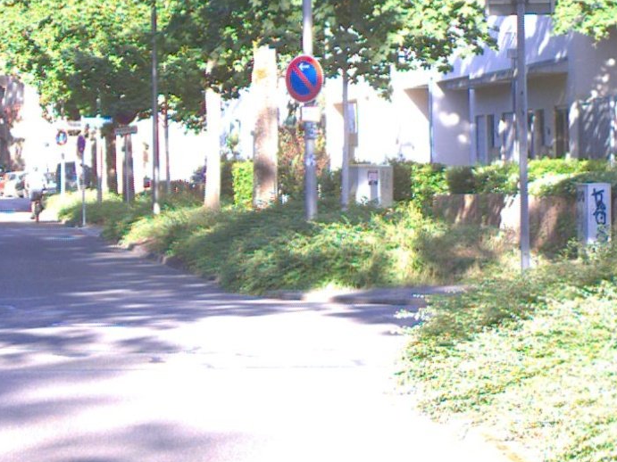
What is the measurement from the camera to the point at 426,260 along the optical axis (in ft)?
119

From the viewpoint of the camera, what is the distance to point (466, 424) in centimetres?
1794

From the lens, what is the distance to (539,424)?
15680 millimetres

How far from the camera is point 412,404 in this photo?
19.2 metres

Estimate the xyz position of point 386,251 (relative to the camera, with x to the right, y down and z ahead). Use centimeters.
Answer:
(92, 23, 3655)

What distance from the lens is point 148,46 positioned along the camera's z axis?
239ft

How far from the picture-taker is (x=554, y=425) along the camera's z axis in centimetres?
1554

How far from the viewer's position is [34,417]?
18120 millimetres

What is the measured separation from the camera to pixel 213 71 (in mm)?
67027

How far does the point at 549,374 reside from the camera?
16846mm

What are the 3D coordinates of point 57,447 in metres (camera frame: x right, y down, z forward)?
(-1.35, 1.15, 16.39)

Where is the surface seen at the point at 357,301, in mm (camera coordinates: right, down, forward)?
(511, 719, 31854)
